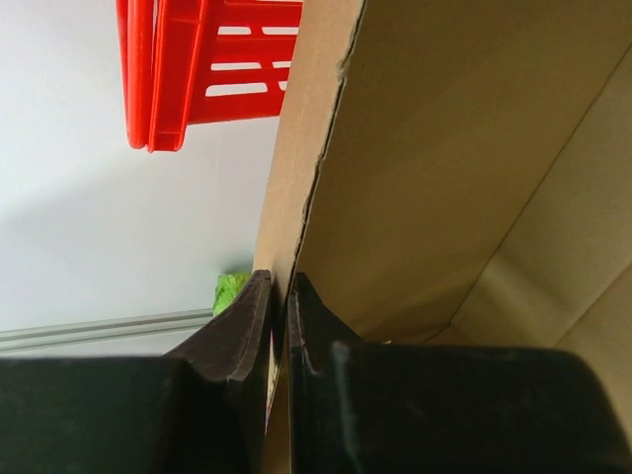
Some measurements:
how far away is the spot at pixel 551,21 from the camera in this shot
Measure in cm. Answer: Approx. 16.8 cm
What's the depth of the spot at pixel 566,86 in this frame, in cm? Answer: Approx. 20.0 cm
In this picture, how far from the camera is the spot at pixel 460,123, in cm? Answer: Approx. 18.1 cm
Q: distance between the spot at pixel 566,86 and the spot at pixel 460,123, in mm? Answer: Approx. 60 mm
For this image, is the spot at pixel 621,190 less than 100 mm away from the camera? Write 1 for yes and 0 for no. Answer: 0
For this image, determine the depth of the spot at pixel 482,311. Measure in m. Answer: Approx. 0.279 m
